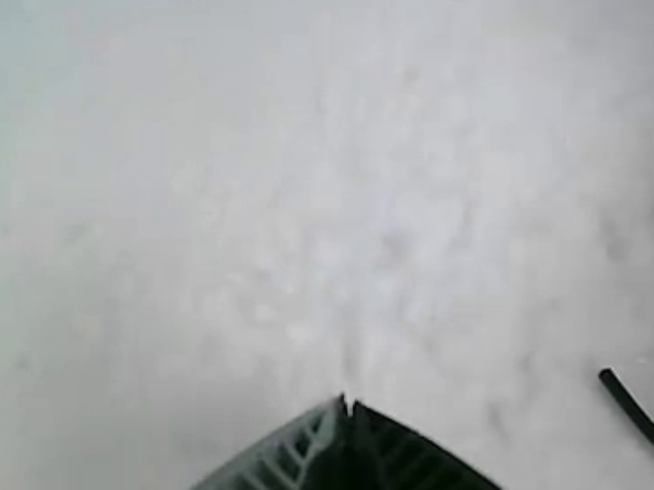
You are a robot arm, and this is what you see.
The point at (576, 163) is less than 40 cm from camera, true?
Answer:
yep
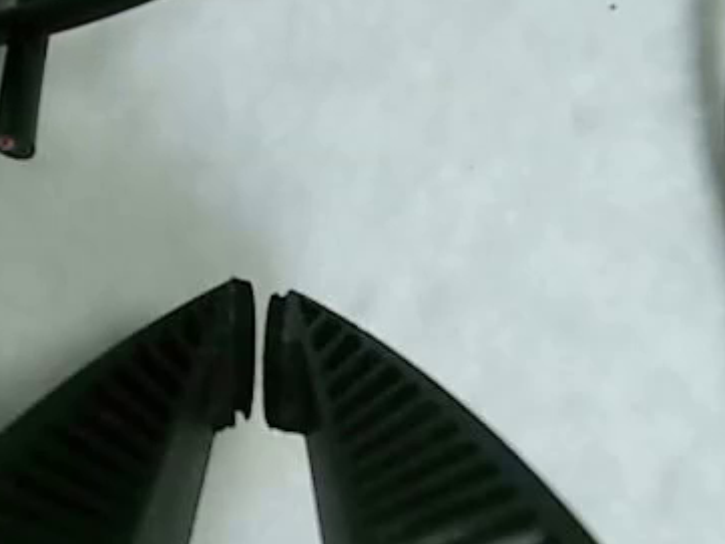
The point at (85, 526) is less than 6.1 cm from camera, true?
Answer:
nope
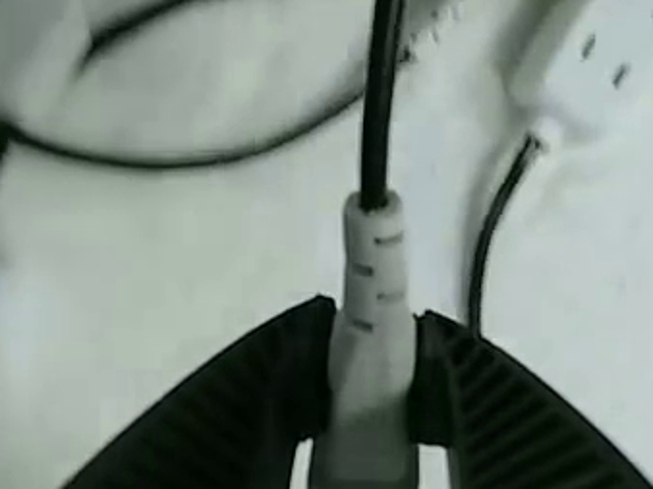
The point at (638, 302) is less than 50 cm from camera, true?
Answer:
yep
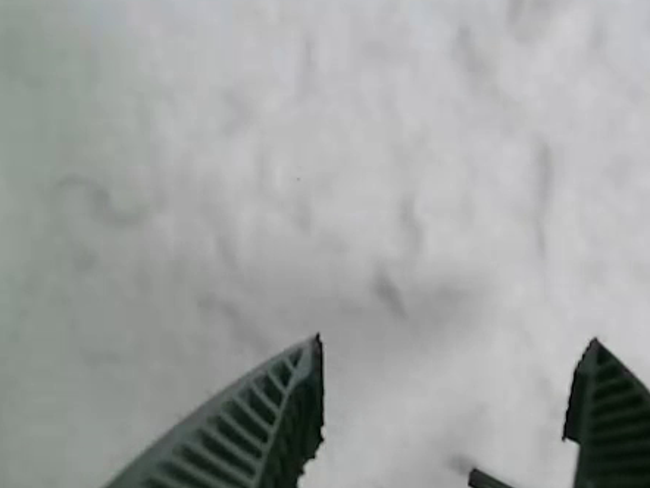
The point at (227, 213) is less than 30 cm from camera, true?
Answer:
yep
